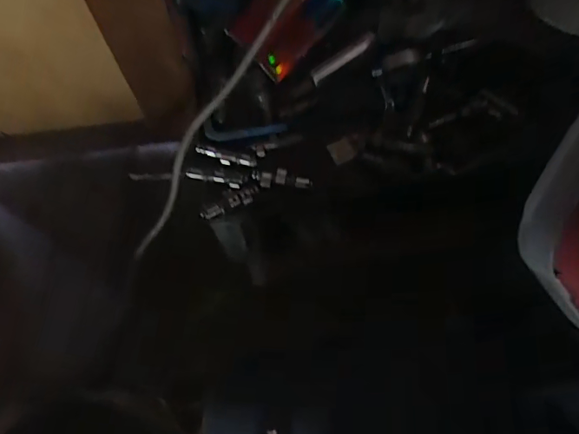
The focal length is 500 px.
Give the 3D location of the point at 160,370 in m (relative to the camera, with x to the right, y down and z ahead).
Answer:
(-0.281, 0.333, 1.090)

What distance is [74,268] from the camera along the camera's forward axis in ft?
3.453

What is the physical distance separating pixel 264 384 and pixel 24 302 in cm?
53.9

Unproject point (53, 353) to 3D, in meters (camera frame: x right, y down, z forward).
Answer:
(-0.478, 0.277, 1.016)

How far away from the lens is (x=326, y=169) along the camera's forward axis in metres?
0.602

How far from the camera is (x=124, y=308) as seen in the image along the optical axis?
3.576ft

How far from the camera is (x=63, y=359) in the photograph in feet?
3.322

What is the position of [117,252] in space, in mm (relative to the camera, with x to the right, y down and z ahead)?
(-348, 71, 1015)

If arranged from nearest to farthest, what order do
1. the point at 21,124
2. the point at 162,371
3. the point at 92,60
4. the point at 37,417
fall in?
the point at 37,417
the point at 92,60
the point at 21,124
the point at 162,371

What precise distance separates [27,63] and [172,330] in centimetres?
60.1

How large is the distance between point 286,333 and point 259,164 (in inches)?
23.88

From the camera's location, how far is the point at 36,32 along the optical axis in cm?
77.5

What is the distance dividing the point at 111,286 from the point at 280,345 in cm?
39.1

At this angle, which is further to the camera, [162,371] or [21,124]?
[162,371]

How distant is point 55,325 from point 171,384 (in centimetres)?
27.3

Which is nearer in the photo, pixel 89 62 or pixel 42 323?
pixel 89 62

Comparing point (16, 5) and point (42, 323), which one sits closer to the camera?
point (16, 5)

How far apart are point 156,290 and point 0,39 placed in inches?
21.23

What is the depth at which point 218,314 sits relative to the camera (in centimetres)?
109.7

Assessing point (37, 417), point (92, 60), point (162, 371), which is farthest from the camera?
point (162, 371)

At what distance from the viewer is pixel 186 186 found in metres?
0.589

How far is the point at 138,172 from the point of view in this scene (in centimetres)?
109.6

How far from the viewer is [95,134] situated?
1020mm
